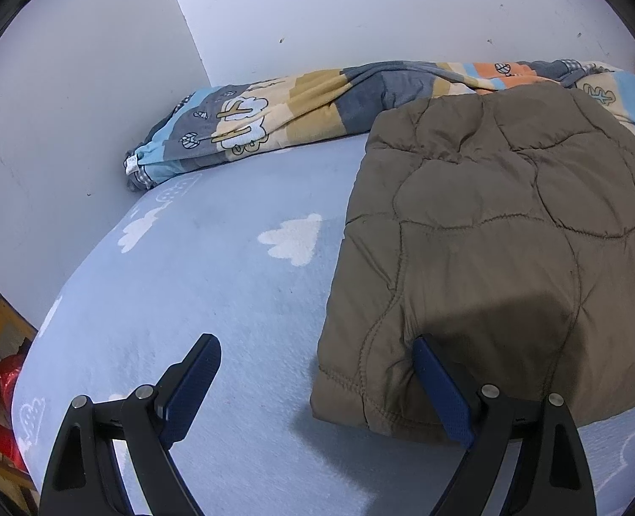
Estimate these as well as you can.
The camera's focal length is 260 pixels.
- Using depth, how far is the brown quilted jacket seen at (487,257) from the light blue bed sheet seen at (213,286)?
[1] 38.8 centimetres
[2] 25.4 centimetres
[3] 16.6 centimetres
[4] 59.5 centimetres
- [2] 25.4 centimetres
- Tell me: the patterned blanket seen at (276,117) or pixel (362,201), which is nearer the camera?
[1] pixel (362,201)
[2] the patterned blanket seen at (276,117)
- [1] pixel (362,201)
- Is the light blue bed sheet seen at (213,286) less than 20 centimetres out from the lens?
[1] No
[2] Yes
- [1] No
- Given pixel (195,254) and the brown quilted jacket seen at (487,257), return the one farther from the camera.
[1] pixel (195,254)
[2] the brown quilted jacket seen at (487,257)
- [1] pixel (195,254)
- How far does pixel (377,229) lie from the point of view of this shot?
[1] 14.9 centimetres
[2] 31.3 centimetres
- [1] 14.9 centimetres
